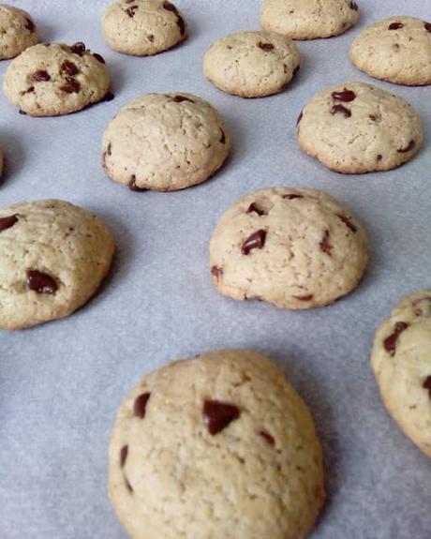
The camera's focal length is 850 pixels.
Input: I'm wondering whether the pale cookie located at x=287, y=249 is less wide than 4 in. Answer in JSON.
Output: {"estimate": true}
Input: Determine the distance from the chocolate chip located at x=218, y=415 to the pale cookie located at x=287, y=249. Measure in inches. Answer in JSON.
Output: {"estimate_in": 2.7}
